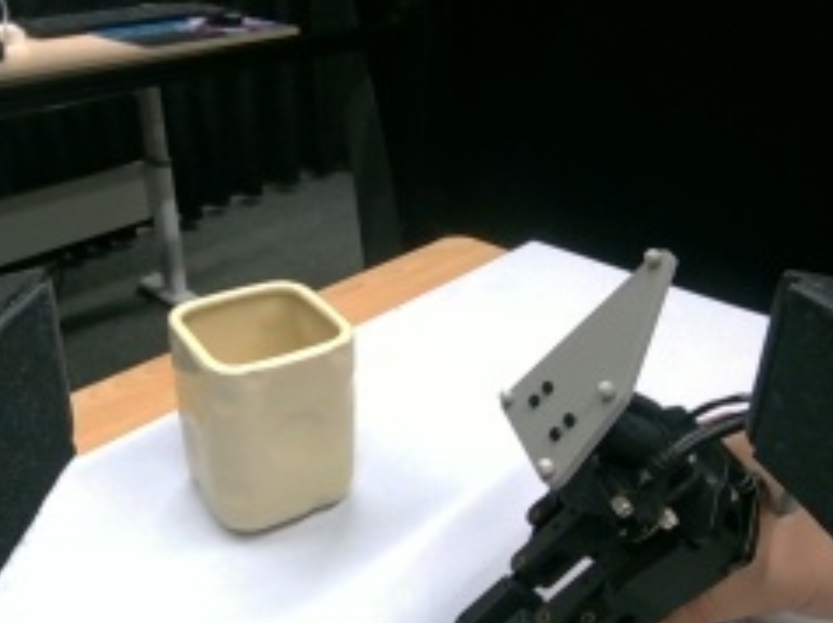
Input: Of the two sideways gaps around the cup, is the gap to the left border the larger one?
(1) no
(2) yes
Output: 1
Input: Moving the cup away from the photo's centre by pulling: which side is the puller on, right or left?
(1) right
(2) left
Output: 2
